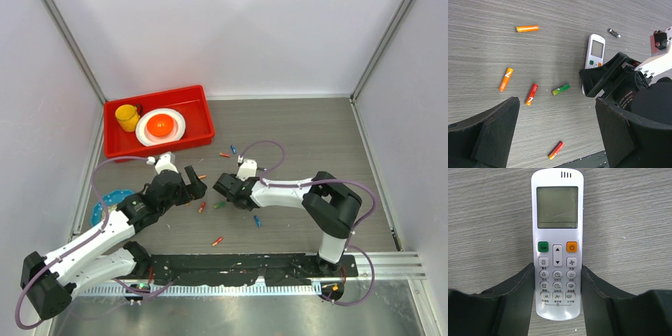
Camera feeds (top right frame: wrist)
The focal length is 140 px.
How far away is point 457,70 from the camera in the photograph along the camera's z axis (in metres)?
0.21

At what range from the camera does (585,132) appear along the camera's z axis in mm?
346

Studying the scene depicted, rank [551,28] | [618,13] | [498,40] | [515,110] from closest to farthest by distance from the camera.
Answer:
[515,110] < [498,40] < [551,28] < [618,13]

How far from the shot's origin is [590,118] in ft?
1.15

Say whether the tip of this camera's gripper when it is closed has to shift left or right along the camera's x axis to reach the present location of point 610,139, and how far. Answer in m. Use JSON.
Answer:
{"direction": "right", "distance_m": 0.043}

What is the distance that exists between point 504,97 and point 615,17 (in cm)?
35.0

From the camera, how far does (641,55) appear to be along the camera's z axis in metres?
0.45

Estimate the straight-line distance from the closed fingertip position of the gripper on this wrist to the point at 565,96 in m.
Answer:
0.16

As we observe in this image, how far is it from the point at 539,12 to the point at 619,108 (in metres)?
0.24

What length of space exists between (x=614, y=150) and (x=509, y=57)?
8.62 inches

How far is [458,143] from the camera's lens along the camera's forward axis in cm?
6.1

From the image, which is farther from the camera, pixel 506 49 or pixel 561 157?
pixel 561 157

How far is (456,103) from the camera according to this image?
0.694ft

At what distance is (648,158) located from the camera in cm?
6.6

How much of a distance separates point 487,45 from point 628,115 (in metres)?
0.23

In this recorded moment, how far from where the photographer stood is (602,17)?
13.87 inches

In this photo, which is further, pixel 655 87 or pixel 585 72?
pixel 585 72

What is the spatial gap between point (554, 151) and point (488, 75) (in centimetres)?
20.5

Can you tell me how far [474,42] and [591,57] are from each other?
0.23 metres

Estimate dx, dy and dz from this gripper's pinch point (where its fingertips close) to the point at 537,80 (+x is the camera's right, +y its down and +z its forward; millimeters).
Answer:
(-42, -27, 126)

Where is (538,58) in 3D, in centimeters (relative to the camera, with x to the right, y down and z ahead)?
(-4.3, -5.3, 27.4)

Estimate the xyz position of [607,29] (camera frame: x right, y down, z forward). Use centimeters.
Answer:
(12.4, -14.7, 36.2)

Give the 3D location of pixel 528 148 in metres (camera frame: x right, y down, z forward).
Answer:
(-0.064, 0.128, 0.274)

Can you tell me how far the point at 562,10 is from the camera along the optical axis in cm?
29.4

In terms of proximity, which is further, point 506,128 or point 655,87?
point 655,87

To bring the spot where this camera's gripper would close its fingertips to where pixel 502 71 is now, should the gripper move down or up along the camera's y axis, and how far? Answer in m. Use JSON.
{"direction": "up", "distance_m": 0.042}

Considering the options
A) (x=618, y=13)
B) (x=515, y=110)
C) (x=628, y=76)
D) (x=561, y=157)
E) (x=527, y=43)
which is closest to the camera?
(x=515, y=110)
